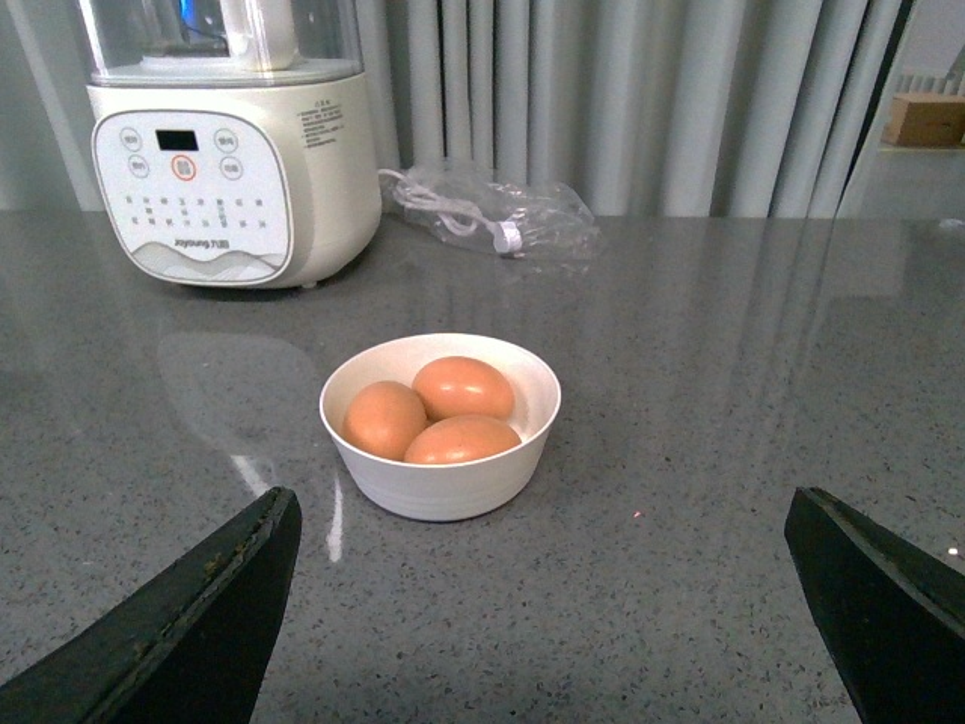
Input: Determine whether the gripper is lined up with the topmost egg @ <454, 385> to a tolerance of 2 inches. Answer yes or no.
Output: No.
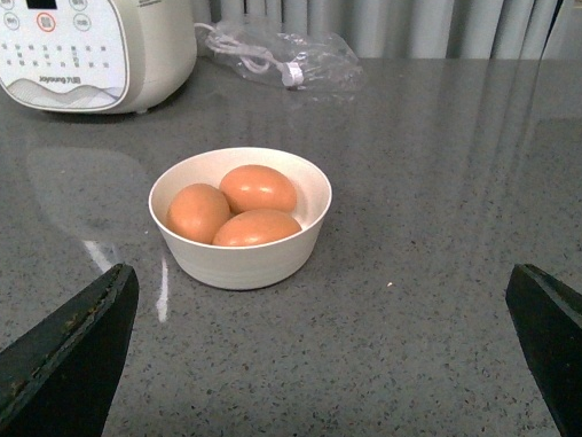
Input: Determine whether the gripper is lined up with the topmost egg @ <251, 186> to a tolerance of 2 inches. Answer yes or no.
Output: No.
